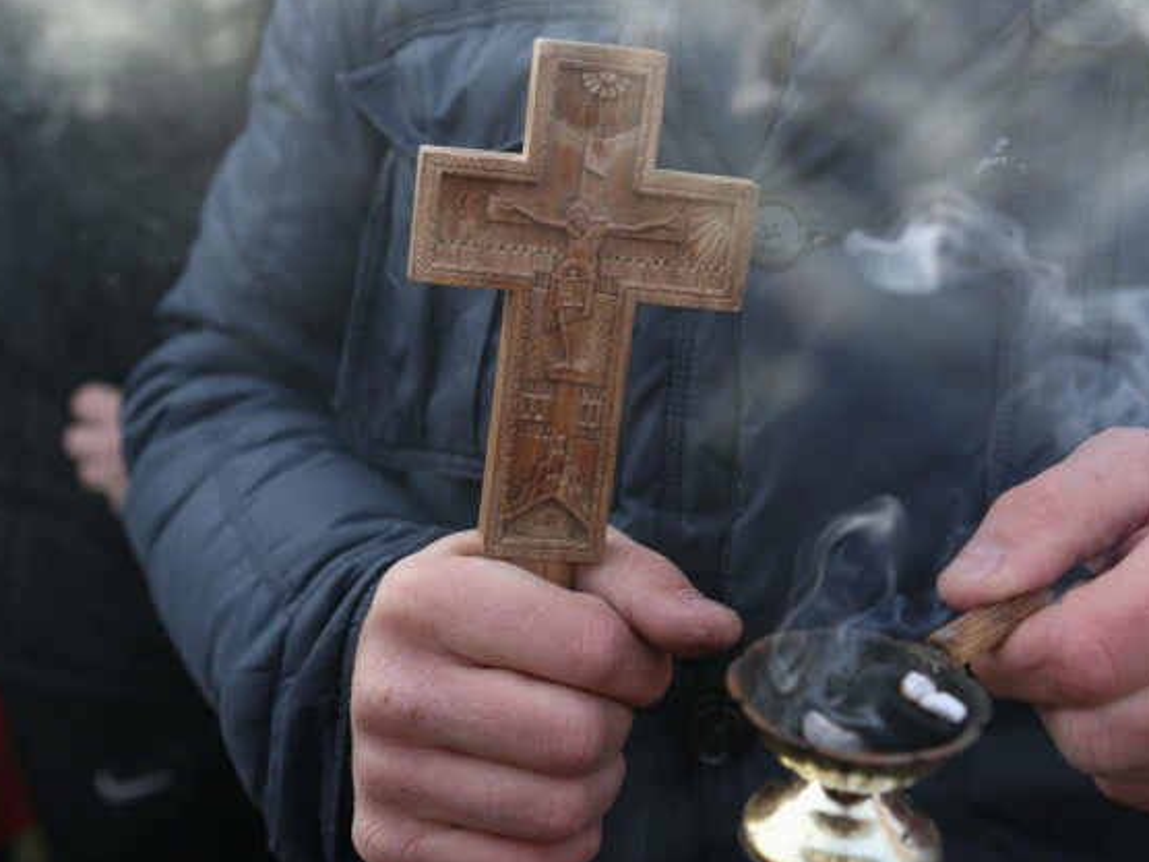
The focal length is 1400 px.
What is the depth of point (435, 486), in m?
0.465
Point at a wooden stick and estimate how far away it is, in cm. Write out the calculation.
Pixel: (988, 627)
Endpoints: (933, 645), (1050, 594)
Span in pixels = sqrt((1050 - 933)^2 + (645 - 594)^2) = 128 px
Physical span ≈ 3.2 cm
Distance from the camera = focal length * physical span / span in pixels = 1400 * 3.2 / 128 = 35.0 cm
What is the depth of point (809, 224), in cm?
40.2
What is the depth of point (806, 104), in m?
0.397
